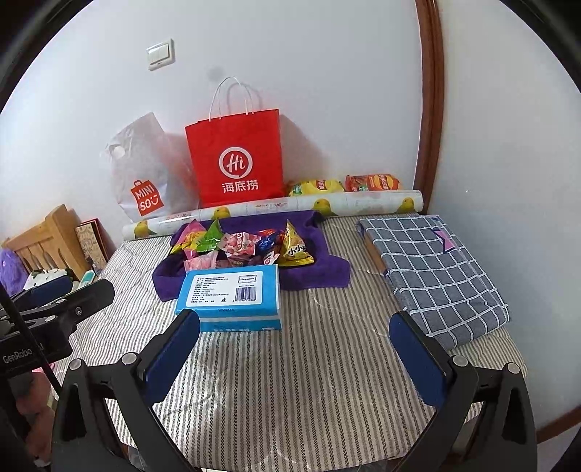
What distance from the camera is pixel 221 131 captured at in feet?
1.516

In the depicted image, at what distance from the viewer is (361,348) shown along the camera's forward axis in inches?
11.41

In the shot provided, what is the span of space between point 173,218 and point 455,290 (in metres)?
0.663

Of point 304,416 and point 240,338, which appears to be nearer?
point 304,416

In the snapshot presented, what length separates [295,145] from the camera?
0.613m

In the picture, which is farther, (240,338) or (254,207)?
(254,207)

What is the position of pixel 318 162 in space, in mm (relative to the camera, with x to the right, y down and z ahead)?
(72, -262, 650)

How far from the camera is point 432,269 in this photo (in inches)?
14.58

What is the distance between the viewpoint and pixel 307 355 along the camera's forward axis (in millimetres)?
287

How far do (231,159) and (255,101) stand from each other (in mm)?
193

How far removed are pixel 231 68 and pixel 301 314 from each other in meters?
0.629

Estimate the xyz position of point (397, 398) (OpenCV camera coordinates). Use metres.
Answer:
(0.133, 0.196, 0.222)

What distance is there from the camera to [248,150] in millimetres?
498

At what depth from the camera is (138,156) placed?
16.66 inches

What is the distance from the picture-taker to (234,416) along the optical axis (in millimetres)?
217

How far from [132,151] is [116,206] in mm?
387

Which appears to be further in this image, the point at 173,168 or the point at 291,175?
the point at 291,175

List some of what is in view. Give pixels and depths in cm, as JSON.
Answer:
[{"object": "yellow triangular pouch", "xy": [296, 247], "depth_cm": 41.8}, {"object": "checked cloth", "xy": [436, 269], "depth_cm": 37.3}]
